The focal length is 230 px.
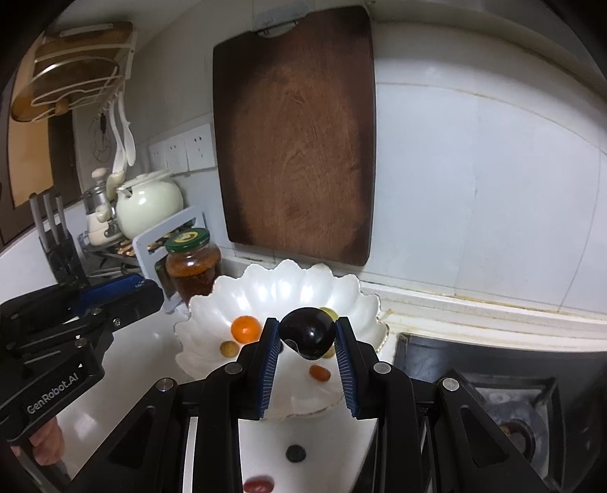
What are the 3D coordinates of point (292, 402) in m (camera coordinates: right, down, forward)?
(-0.018, 0.169, 0.243)

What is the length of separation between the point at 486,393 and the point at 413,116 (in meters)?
0.374

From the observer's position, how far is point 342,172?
0.289 meters

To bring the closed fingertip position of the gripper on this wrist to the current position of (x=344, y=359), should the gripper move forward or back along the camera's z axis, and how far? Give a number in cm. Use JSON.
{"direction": "back", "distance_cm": 4.0}

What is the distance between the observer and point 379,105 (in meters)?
0.249

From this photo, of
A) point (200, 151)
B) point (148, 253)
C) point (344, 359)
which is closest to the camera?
point (344, 359)

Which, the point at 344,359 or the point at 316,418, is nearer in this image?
the point at 344,359

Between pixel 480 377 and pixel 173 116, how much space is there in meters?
0.743

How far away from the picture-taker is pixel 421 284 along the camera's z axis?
35.0 centimetres

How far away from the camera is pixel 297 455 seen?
7.11 inches

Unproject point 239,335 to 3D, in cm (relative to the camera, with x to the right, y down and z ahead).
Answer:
(-9.7, 10.7, 31.5)

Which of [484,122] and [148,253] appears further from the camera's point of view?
[148,253]

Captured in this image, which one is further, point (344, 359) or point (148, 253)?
point (148, 253)

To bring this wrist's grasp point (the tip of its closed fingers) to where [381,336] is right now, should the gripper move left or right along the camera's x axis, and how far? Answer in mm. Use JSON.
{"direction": "right", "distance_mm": 88}

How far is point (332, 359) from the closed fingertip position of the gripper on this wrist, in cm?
19.7

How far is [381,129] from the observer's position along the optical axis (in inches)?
10.45

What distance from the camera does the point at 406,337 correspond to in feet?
1.053

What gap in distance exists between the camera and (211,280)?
366 mm

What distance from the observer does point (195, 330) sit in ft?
0.993

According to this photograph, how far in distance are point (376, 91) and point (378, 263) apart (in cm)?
26.2

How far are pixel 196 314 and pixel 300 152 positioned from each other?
0.920 ft

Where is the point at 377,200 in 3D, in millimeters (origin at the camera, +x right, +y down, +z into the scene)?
(100, -87, 318)

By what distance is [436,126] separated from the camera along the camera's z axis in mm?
231

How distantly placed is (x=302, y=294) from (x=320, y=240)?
0.105 metres

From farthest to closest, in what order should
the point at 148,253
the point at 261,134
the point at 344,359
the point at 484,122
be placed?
the point at 148,253 > the point at 261,134 > the point at 484,122 > the point at 344,359

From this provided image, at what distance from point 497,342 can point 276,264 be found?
443 millimetres

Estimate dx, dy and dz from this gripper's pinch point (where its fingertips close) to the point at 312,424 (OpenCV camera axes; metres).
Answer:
(0.004, 0.154, 0.094)
